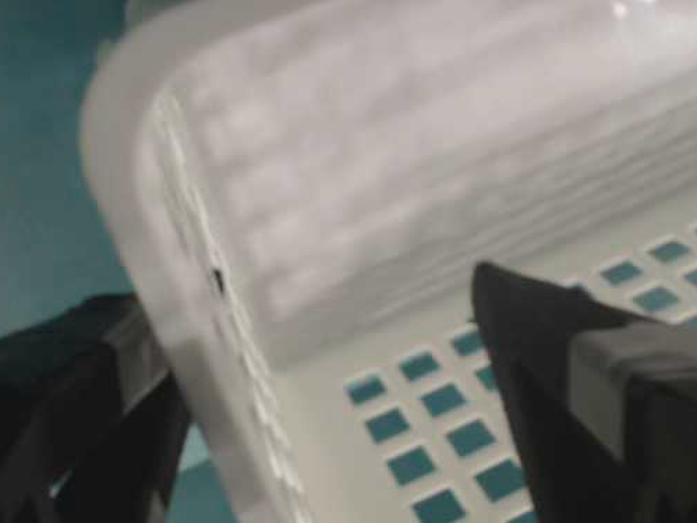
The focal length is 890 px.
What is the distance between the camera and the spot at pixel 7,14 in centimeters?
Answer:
Approximately 19.5 cm.
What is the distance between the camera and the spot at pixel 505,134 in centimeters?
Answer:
Approximately 23.9 cm.
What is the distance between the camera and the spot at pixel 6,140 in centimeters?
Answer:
Approximately 20.6 cm.
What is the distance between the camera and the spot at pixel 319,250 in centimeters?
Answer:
Approximately 23.6 cm.
